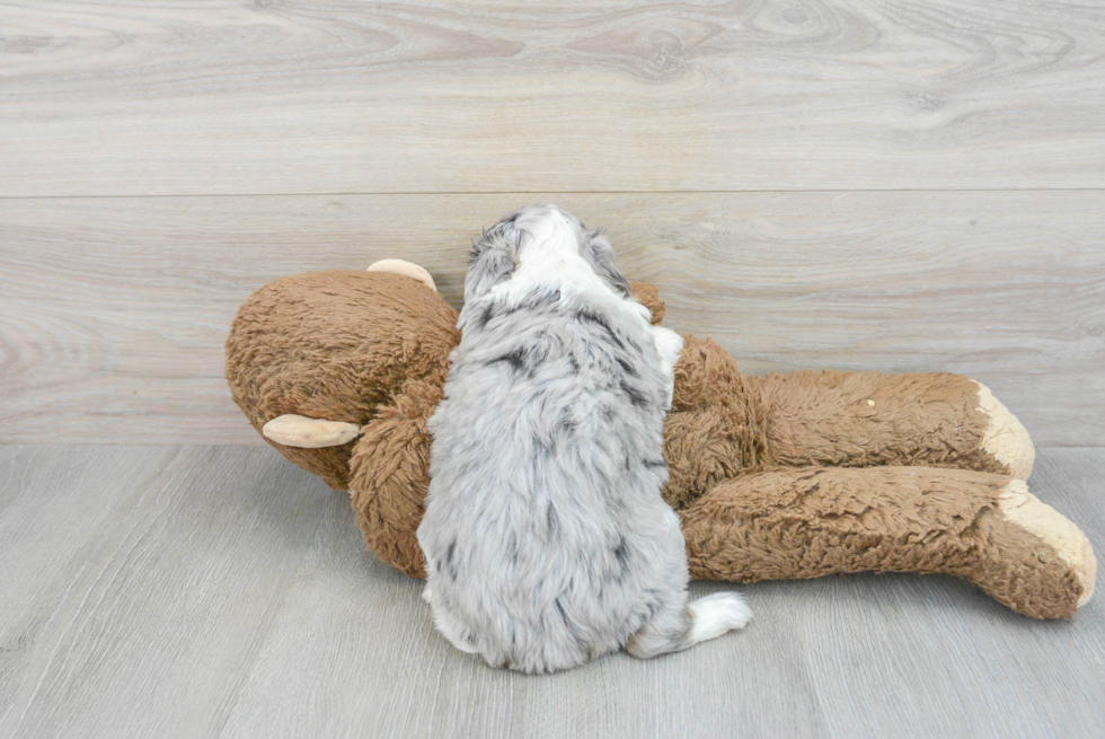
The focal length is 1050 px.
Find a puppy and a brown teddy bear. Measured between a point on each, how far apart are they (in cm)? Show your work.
Puppy: at (557, 464), depth: about 59.5 cm
Brown teddy bear: at (721, 449), depth: about 67.2 cm
Gap in the image plane: about 10.5 cm
Depth gap = 67.2 - 59.5 = 7.7 cm
Straight-line distance = sqrt(gap in the image plane^2 + depth gap^2) = sqrt(10.5^2 + 7.7^2) = 13.0 cm
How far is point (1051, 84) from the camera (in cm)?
70.2
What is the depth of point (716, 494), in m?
0.665
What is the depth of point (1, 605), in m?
0.689
